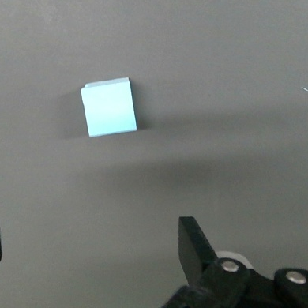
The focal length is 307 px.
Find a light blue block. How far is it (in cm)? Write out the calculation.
Position in the image: (109, 107)
Opposite edges: (85, 111), (133, 103)
Span in pixels = √((133 − 85)² + (111 − 103)²) = 49 px
True span ≈ 5.8 cm
Depth = focal length × true span / span in pixels = 307 × 5.8 / 49 = 36.3 cm
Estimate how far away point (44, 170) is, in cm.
44.6
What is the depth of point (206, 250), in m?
0.118
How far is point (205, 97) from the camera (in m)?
0.418
